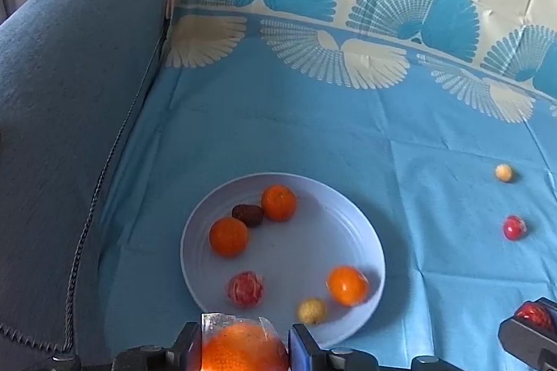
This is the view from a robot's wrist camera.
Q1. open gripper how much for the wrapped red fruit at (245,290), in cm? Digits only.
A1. 3.4

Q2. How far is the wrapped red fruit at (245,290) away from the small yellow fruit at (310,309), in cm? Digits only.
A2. 6.0

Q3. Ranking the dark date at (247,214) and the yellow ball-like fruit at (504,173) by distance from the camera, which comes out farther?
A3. yellow ball-like fruit

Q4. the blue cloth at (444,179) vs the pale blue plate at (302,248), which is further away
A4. blue cloth

